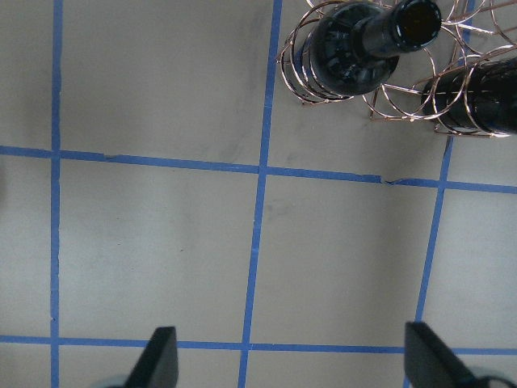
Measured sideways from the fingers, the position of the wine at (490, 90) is 0.198 m right.
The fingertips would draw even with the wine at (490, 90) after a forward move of 0.193 m.
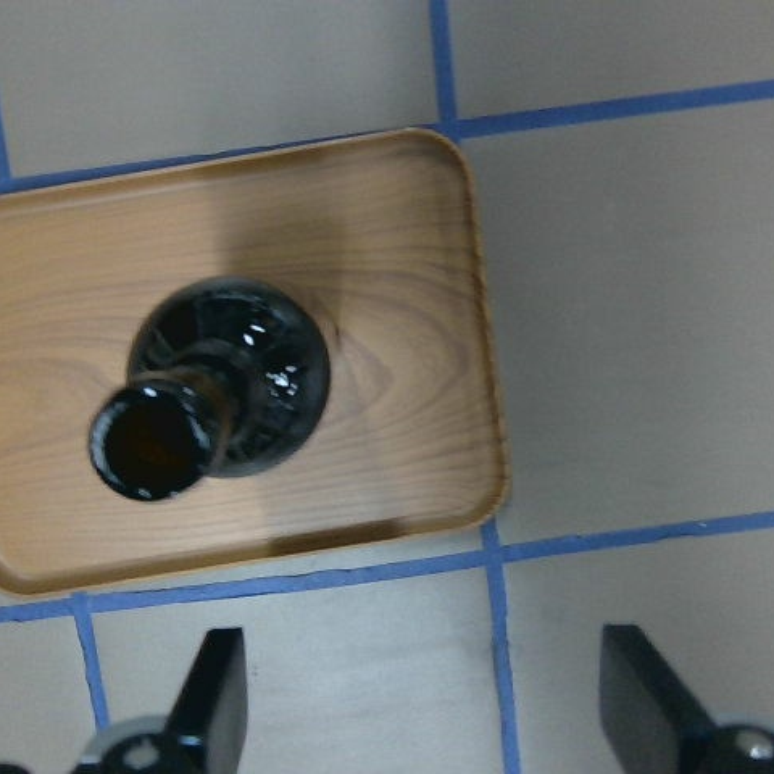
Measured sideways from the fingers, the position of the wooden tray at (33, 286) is 0.193 m left.
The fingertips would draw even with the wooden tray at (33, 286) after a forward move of 0.258 m.
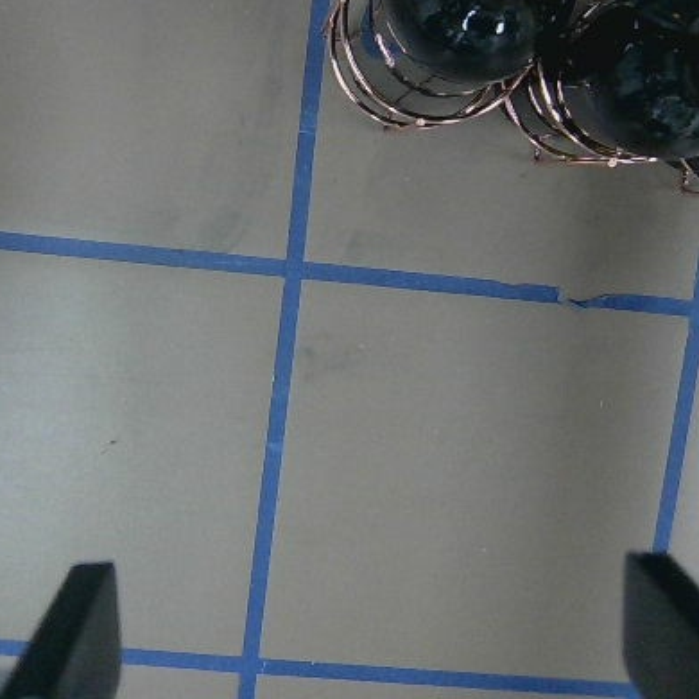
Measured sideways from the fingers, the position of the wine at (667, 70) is 0.116 m right.
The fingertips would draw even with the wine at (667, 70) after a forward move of 0.141 m.
